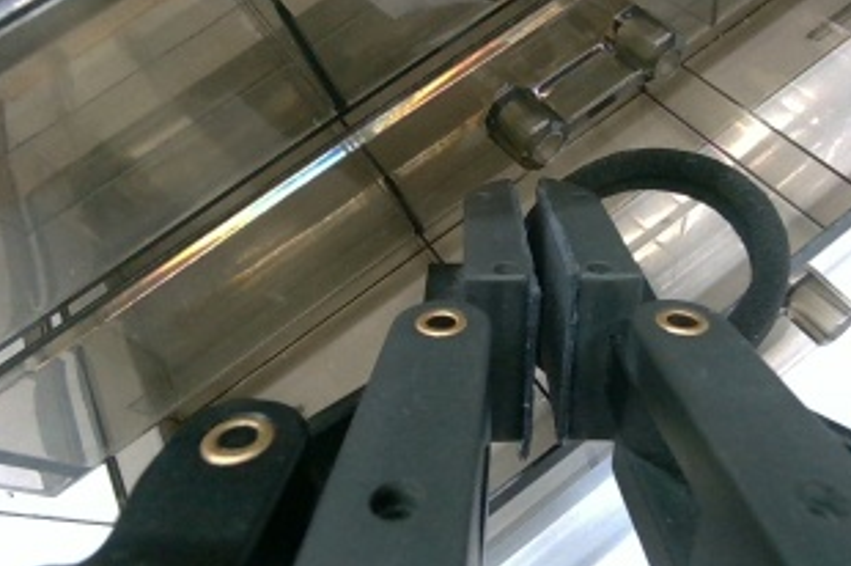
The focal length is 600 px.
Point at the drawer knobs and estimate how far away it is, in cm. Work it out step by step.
Position in the image: (525, 127)
Endpoints: (499, 144), (664, 25)
Apparent span = sqrt((664 - 499)^2 + (144 - 25)^2) = 203 px
True span: about 3.5 cm
Distance = focal length * true span / apparent span = 600 * 3.5 / 203 = 10.3 cm
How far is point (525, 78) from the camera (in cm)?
10.4
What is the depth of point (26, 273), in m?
0.07
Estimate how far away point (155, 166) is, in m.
0.08
